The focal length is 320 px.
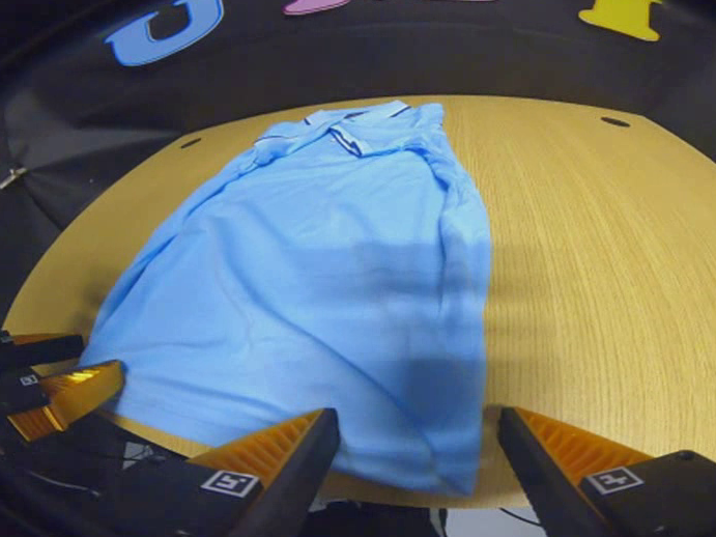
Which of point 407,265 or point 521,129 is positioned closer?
point 407,265

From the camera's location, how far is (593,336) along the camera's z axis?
0.478 feet

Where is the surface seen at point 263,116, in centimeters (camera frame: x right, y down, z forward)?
(-25.5, -43.5, 65.9)

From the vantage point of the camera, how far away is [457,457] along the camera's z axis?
122mm

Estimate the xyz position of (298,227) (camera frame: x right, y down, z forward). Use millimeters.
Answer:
(-54, -42, 276)

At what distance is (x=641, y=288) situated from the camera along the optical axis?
0.15 metres

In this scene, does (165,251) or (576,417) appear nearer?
(576,417)

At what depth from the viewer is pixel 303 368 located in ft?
0.58

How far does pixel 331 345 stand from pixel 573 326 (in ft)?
0.50

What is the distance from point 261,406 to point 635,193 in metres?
0.41

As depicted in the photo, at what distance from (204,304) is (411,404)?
0.18 metres

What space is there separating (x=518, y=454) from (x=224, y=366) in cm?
18.3

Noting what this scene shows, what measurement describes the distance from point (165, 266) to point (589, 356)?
0.38m

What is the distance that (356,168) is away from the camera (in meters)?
0.34

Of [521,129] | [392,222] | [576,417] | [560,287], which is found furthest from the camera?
[521,129]

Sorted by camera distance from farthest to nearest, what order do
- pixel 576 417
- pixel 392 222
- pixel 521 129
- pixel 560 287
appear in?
pixel 521 129 > pixel 392 222 > pixel 560 287 > pixel 576 417

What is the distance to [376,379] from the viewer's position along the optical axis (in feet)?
0.54

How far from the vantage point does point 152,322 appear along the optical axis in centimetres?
23.1

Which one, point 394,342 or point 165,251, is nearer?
point 394,342

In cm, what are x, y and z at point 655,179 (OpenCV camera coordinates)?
(36.2, -15.2, 23.6)

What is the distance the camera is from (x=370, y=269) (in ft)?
0.73

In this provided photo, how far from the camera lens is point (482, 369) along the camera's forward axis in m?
0.15
